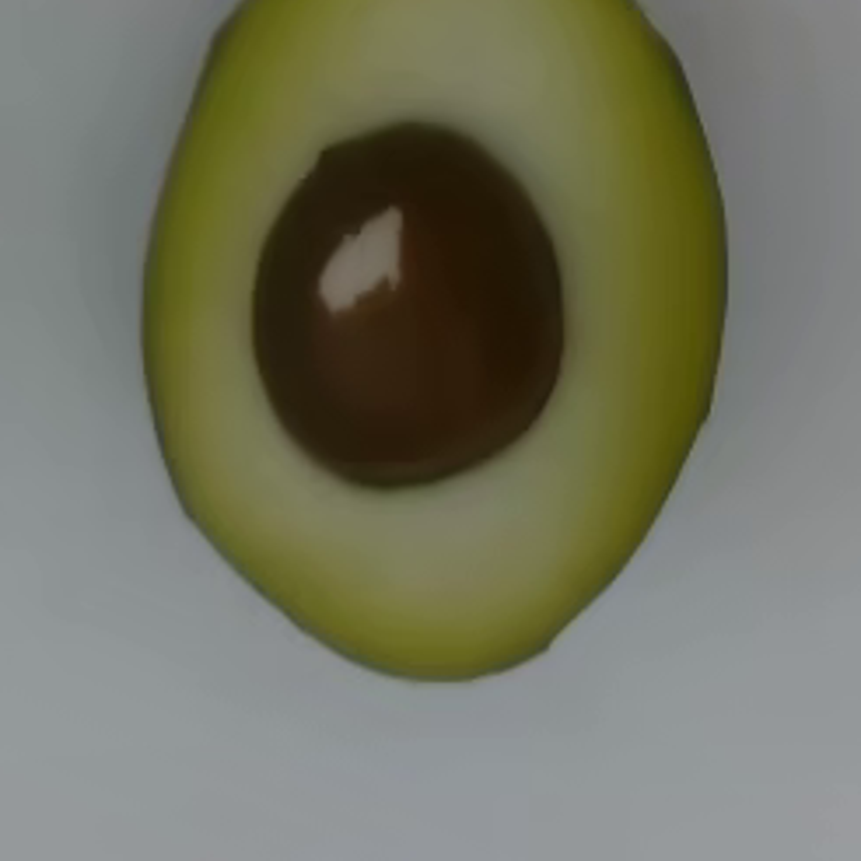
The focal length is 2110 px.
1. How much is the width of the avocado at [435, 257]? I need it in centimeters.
7.7 cm
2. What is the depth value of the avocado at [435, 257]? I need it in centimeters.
22.7 cm
